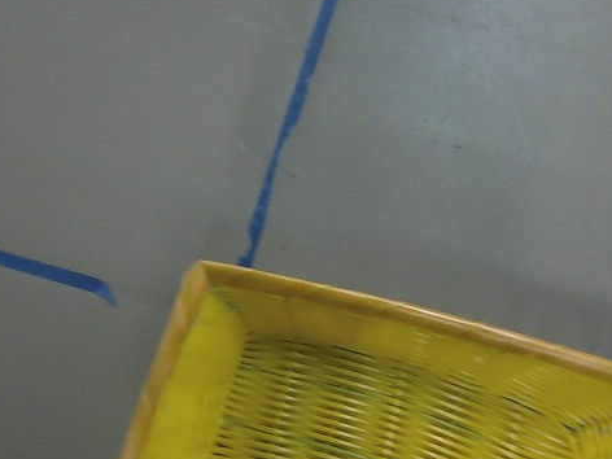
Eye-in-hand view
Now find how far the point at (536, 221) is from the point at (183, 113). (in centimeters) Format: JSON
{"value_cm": 25.2}
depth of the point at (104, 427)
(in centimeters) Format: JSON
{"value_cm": 39.9}
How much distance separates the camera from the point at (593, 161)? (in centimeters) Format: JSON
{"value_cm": 39.4}
